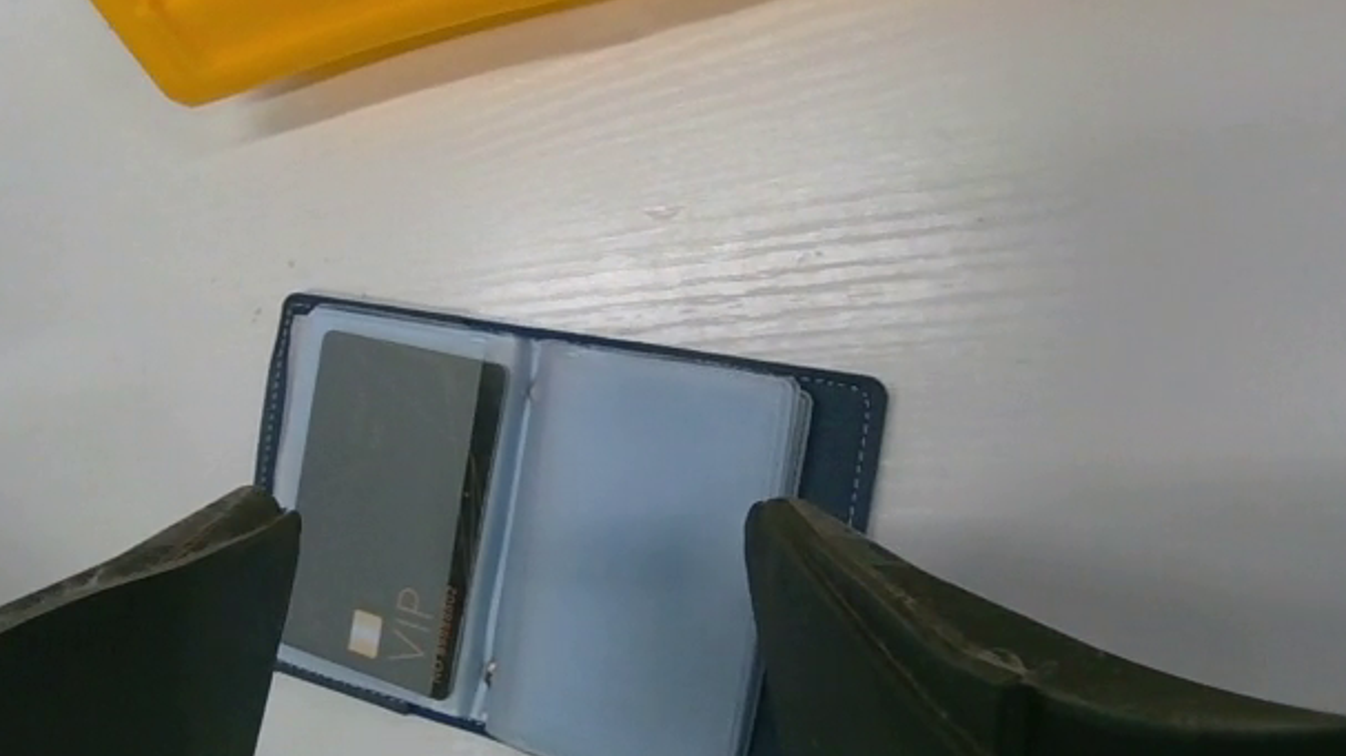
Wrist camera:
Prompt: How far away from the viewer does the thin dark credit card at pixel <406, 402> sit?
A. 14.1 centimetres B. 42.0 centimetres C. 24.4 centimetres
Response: C

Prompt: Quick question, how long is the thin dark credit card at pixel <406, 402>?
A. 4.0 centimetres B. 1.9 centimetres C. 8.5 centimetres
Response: C

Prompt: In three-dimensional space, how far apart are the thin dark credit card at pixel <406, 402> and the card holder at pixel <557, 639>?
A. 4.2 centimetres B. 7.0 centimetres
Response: B

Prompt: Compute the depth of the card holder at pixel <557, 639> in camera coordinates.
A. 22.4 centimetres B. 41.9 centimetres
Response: A

